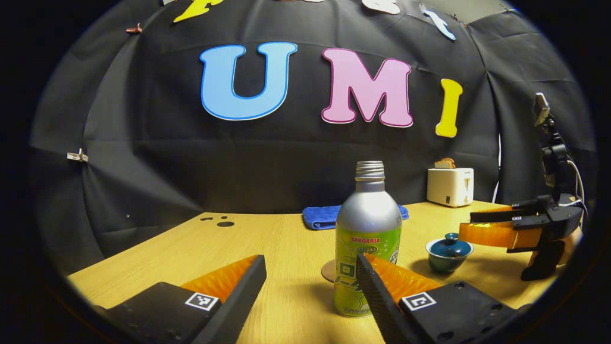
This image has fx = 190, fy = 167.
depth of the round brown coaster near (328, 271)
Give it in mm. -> 270 millimeters.
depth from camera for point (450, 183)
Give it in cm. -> 59.4 centimeters.
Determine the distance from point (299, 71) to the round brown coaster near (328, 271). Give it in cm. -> 62.1 centimeters.
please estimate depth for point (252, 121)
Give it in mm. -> 559 millimeters.
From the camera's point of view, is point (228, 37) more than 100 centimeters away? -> No.
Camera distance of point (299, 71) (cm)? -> 54.2 centimeters.
